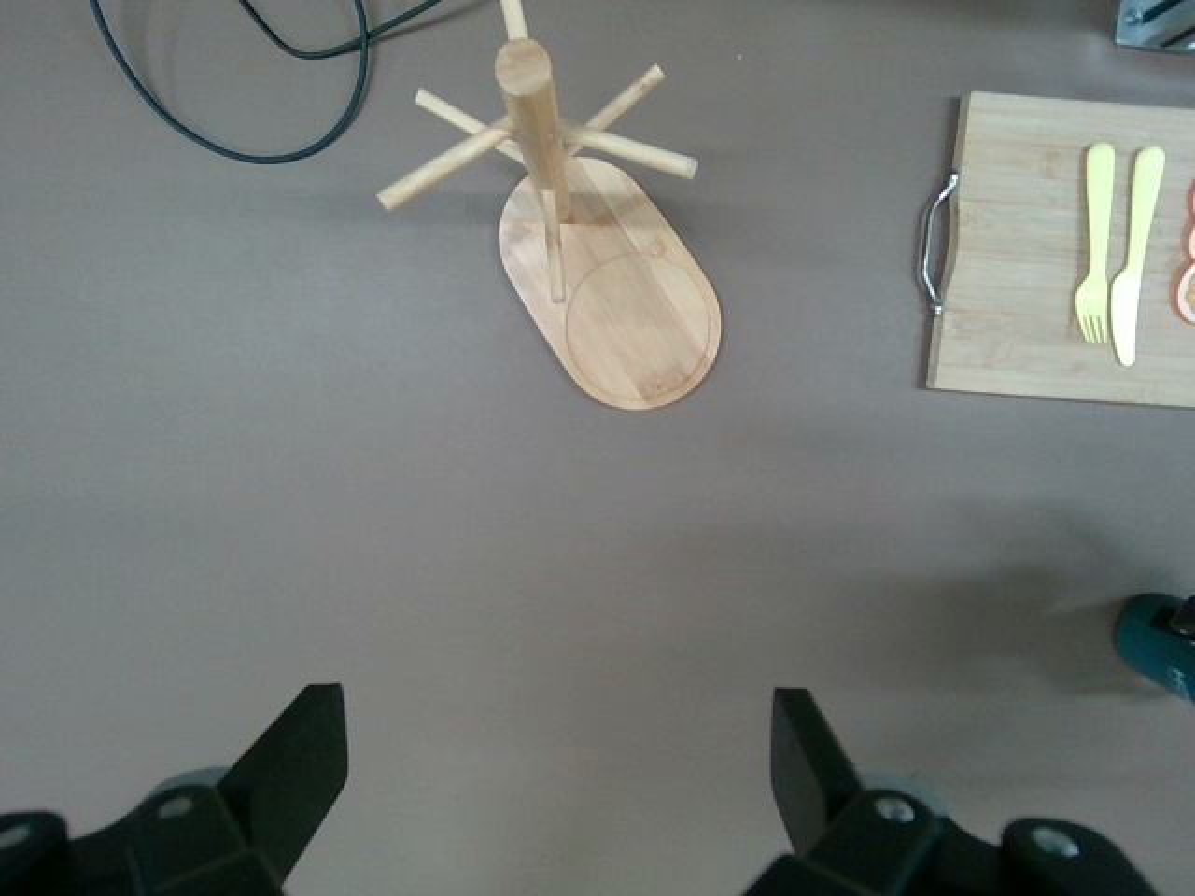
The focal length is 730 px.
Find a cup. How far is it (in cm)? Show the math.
Position in the image: (1162, 639)
Endpoints: (1153, 592), (1153, 682)
Span in pixels = 682 - 592 = 90 px
Physical span ≈ 7.8 cm
Distance from the camera = focal length * physical span / span in pixels = 730 * 7.8 / 90 = 63.3 cm
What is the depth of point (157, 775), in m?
0.641
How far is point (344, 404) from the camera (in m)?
0.608
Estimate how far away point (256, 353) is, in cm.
60.1
